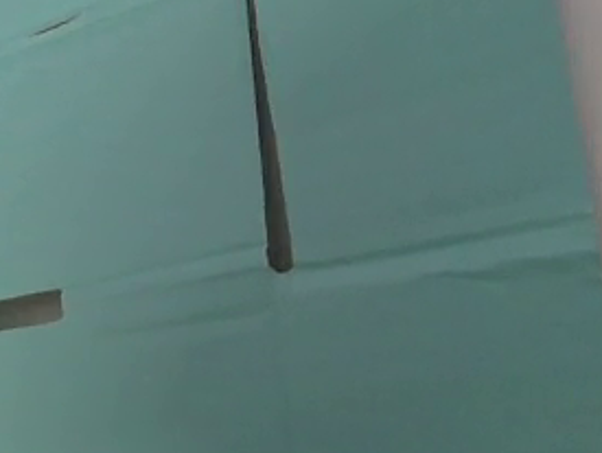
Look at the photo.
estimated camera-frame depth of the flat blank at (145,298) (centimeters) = 12.3
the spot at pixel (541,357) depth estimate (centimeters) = 10.1
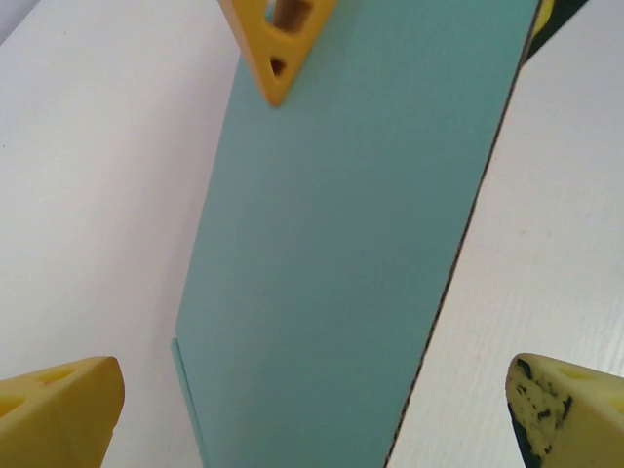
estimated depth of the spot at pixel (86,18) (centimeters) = 38.9
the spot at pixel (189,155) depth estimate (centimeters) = 29.6
